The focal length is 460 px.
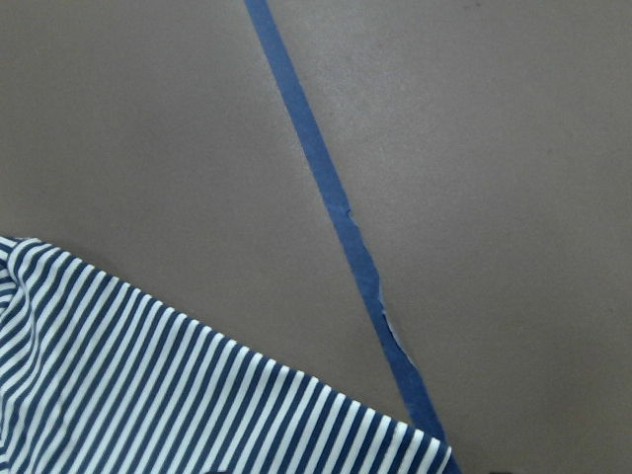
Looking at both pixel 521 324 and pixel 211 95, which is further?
pixel 211 95

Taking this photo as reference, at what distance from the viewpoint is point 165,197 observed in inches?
8.37

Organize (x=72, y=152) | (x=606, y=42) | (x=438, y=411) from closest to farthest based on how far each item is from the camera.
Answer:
(x=438, y=411), (x=606, y=42), (x=72, y=152)

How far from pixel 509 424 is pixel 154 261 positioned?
0.16 m

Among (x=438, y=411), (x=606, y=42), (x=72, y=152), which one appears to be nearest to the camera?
(x=438, y=411)

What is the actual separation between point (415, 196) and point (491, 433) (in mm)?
97

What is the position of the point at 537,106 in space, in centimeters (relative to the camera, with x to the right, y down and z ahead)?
(9.4, -5.5, 19.5)

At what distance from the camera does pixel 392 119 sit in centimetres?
20.3

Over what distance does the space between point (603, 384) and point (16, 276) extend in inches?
9.82

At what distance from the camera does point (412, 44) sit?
0.688 ft

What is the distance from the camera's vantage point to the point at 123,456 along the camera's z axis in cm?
18.8

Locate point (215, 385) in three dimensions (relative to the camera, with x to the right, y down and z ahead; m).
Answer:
(-0.042, 0.062, 0.190)

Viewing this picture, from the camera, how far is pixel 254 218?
20.4 centimetres

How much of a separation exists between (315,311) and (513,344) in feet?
0.26

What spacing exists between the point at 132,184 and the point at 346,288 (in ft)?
0.37

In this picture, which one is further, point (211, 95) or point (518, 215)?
point (211, 95)

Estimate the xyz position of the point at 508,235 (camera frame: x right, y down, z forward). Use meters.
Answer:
(0.077, 0.000, 0.186)

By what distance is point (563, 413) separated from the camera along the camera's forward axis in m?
0.17

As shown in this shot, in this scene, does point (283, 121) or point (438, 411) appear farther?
point (283, 121)

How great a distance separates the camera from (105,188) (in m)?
0.22

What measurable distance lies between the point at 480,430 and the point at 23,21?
30.3 centimetres

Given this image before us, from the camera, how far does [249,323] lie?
19.4 centimetres

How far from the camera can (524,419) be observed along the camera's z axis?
171 millimetres
